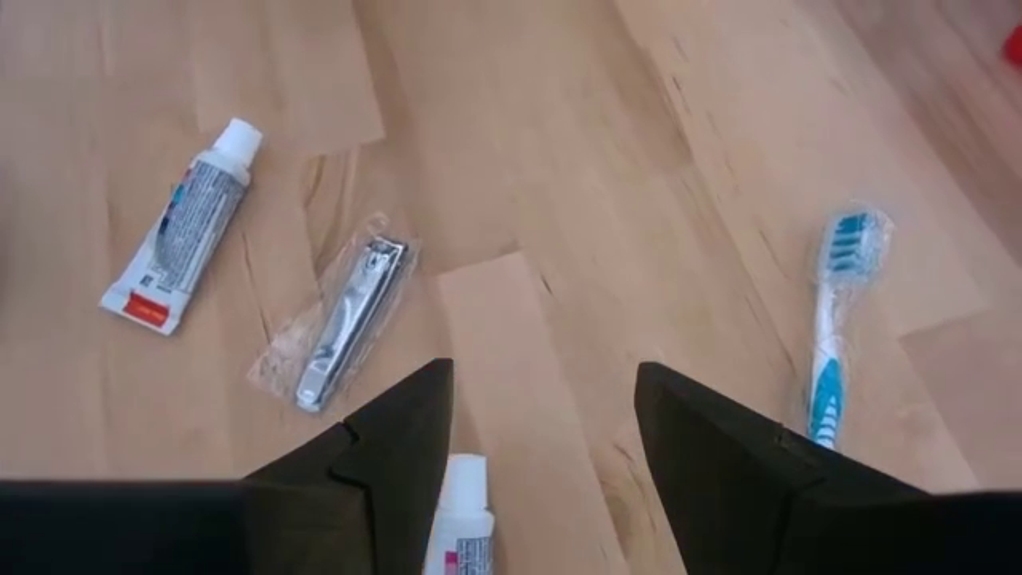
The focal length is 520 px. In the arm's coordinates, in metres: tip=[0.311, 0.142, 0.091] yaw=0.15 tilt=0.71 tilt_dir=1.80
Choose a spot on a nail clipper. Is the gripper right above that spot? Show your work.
Nail clipper: pixel (340, 326)
Spot straight below the gripper: (549, 427)
Offset right in the picture ~ -0.087 m
Offset up in the picture ~ 0.040 m
Picture right, in the arm's axes = (cos(yaw), sin(yaw)) = (cos(0.15), sin(0.15)) = (0.989, 0.149)
Picture up, in the arm's axes = (-sin(yaw), cos(yaw)) = (-0.149, 0.989)
Move = offset right * picture right + offset up * picture up = -0.087 * (0.989, 0.149) + 0.040 * (-0.149, 0.989) = (-0.092, 0.027) m
New position = tip + move = (0.311, 0.142) + (-0.092, 0.027) = (0.219, 0.169) m
Length of the move = sqrt((-0.092)**2 + 0.027**2) = 0.096 m
Lined up (within 0.02 m)? 0.096 >= 0.02, so no
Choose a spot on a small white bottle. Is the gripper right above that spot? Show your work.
Small white bottle: pixel (463, 535)
Spot straight below the gripper: (549, 427)
Offset right in the picture ~ -0.031 m
Offset up in the picture ~ -0.038 m
Picture right, in the arm's axes = (cos(yaw), sin(yaw)) = (cos(0.15), sin(0.15)) = (0.989, 0.149)
Picture up, in the arm's axes = (-sin(yaw), cos(yaw)) = (-0.149, 0.989)
Move = offset right * picture right + offset up * picture up = -0.031 * (0.989, 0.149) + (-0.038) * (-0.149, 0.989) = (-0.025, -0.042) m
New position = tip + move = (0.311, 0.142) + (-0.025, -0.042) = (0.286, 0.100) m
Length of the move = sqrt((-0.025)**2 + (-0.042)**2) = 0.049 m
Lined up (within 0.02 m)? 0.049 >= 0.02, so no
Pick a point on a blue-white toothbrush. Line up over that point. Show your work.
Blue-white toothbrush: pixel (832, 326)
Spot straight below the gripper: (549, 427)
Offset right in the picture ~ 0.117 m
Offset up in the picture ~ 0.040 m
Picture right, in the arm's axes = (cos(yaw), sin(yaw)) = (cos(0.15), sin(0.15)) = (0.989, 0.149)
Picture up, in the arm's axes = (-sin(yaw), cos(yaw)) = (-0.149, 0.989)
Move = offset right * picture right + offset up * picture up = 0.117 * (0.989, 0.149) + 0.040 * (-0.149, 0.989) = (0.110, 0.057) m
New position = tip + move = (0.311, 0.142) + (0.110, 0.057) = (0.421, 0.199) m
Length of the move = sqrt(0.110**2 + 0.057**2) = 0.124 m
Already lined up (within 0.02 m)? 0.124 >= 0.02, so no
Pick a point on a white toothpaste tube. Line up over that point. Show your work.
White toothpaste tube: pixel (178, 219)
Spot straight below the gripper: (549, 427)
Offset right in the picture ~ -0.163 m
Offset up in the picture ~ 0.086 m
Picture right, in the arm's axes = (cos(yaw), sin(yaw)) = (cos(0.15), sin(0.15)) = (0.989, 0.149)
Picture up, in the arm's axes = (-sin(yaw), cos(yaw)) = (-0.149, 0.989)
Move = offset right * picture right + offset up * picture up = -0.163 * (0.989, 0.149) + 0.086 * (-0.149, 0.989) = (-0.174, 0.061) m
New position = tip + move = (0.311, 0.142) + (-0.174, 0.061) = (0.137, 0.203) m
Length of the move = sqrt((-0.174)**2 + 0.061**2) = 0.184 m
Already lined up (within 0.02 m)? 0.184 >= 0.02, so no
